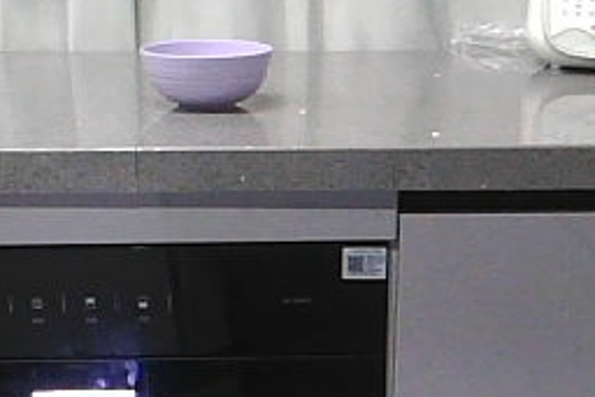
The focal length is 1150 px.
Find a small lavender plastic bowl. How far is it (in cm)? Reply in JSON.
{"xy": [198, 73], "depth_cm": 110.5}
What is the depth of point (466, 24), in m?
1.539
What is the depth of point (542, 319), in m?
1.023
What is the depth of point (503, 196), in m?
0.990
